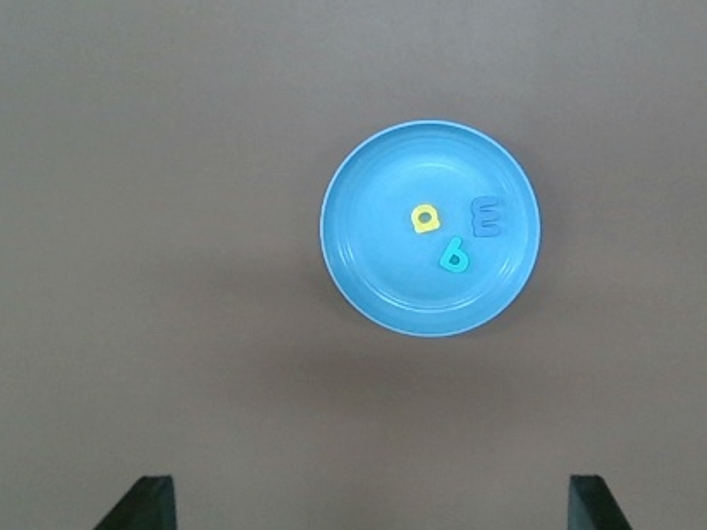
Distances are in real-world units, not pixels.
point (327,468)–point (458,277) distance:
23.9 cm.
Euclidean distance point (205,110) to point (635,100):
39.1 cm.
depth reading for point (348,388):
66.4 cm.
